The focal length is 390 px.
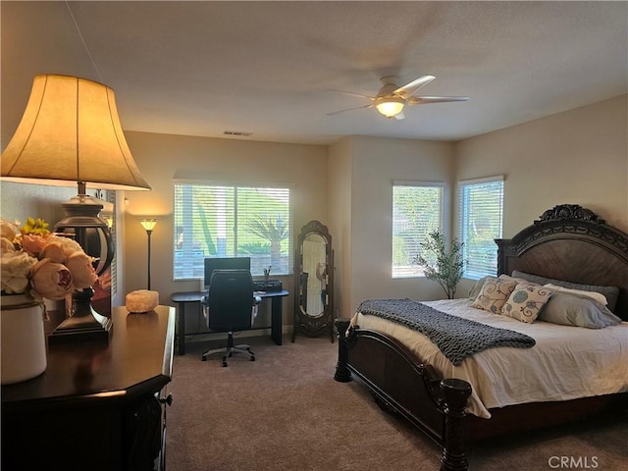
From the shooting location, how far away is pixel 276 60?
2811 mm

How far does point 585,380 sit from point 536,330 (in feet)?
1.48

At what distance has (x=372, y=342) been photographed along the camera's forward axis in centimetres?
346

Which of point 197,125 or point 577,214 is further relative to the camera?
point 197,125

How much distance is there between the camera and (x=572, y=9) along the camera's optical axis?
215 cm

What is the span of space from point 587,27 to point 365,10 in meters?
1.37

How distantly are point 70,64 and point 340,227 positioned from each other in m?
3.79

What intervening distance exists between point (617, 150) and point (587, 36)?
1.66 metres

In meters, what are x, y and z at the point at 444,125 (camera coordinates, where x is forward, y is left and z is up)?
(4.69, -1.56, 1.32)

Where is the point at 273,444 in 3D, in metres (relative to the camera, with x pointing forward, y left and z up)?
(2.76, 0.29, -1.47)

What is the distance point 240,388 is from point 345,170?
3.04 metres

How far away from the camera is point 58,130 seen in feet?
3.79

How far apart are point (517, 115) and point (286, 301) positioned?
375 cm

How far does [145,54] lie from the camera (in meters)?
2.72

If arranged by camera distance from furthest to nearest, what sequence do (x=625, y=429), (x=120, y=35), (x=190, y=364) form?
(x=190, y=364), (x=625, y=429), (x=120, y=35)

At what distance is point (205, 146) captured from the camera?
17.4ft

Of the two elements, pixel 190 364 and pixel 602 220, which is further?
pixel 190 364

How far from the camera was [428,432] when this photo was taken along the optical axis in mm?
2652

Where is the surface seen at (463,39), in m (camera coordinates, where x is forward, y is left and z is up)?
(2.51, -0.96, 1.25)

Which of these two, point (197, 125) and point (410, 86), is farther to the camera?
point (197, 125)

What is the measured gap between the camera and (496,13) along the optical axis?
2.19 metres

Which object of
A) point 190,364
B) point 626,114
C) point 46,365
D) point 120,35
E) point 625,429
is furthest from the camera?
point 190,364

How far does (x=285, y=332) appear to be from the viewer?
223 inches
